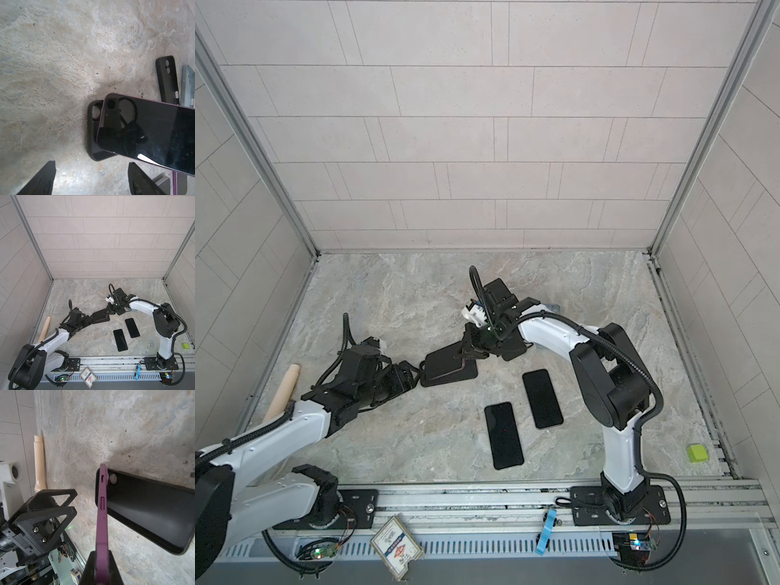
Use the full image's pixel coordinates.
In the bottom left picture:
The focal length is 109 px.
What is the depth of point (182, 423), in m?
0.105
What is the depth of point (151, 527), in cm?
15.3
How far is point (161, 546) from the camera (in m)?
0.142
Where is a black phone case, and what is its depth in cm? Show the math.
Pixel: (150, 511)
Endpoints: (145, 537), (159, 481)
Size in pixels = sqrt((159 - 145)**2 + (537 - 481)**2) = 58 px
Actual size ~ 7.7 cm
Depth = focal length * actual size / size in pixels = 109 * 7.7 / 58 = 14.5 cm
